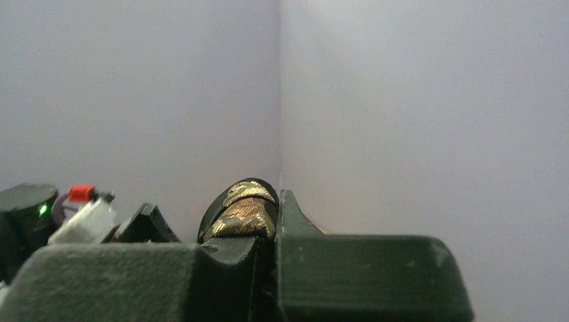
Camera distance of the spot at pixel (52, 43)? In cm, please. Digits only.
Answer:
61.0
Between the spot at pixel (98, 212) and the spot at pixel (190, 138), how far is it? In cm, please. Digits only.
Answer:
61.7
Out of the spot at pixel (98, 212) and the spot at pixel (306, 64), which is closer in?
Answer:
spot at pixel (98, 212)
From where the camera stands, is the spot at pixel (172, 17) or the spot at pixel (218, 157) closer?
Answer:
spot at pixel (172, 17)
